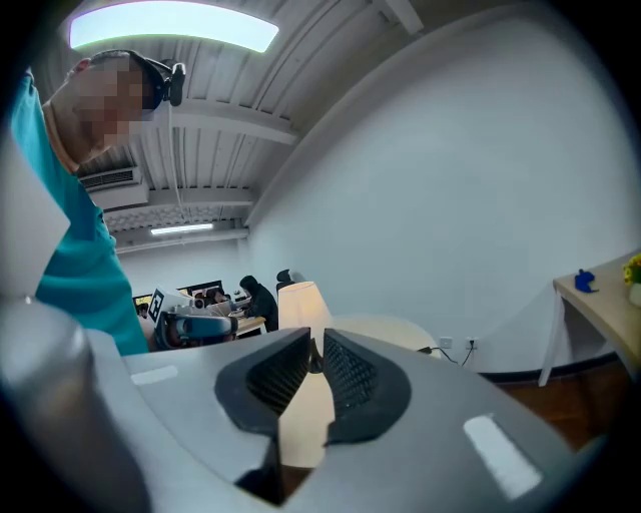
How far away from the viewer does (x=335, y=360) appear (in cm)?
8.7

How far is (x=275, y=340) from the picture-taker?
0.080m

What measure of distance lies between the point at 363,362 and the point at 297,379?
53 mm

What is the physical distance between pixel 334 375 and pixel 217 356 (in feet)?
0.252

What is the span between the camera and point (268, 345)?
0.238 feet

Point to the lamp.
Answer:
(303, 303)

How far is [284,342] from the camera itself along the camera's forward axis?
3.13 inches

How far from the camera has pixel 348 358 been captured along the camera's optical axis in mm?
75

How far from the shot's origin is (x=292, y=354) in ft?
0.265

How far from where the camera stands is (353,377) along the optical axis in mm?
70

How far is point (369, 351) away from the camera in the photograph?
69 millimetres

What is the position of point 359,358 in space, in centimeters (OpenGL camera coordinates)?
(2.0, -5.5, -6.7)

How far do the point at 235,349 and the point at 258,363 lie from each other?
0.049 ft

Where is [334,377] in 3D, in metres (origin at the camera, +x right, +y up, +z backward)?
(0.009, -0.088, -0.088)
